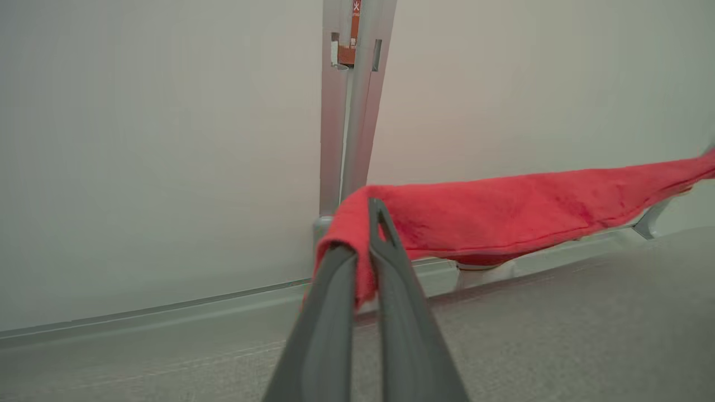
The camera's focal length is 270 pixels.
**How far apart are the surface at (82,248) and the pale wall near (140,168) in real space, point to point?
[A] 96.7cm
[B] 30.2cm
[C] 16.9cm
[D] 54.1cm**
[C]

**How far do you reckon the surface at (500,68) is from the small red label near (353,33)?
[A] 20.2cm
[B] 9.5cm**
[A]

**What's the depth to the post near (351,140)?
[A] 36.9cm
[B] 80.1cm
[C] 54.4cm
[D] 117.9cm**
[A]

**The post near (351,140) is how far from the surface at (424,55)?
[A] 13.6cm
[B] 21.5cm**
[A]

**What's the depth to the small red label near (353,33)?
[A] 13.4cm
[B] 29.4cm**
[B]

**Do you think the pale wall near (140,168) or the surface at (195,303) is closer to the camera?
[A] the surface at (195,303)
[B] the pale wall near (140,168)**
[B]

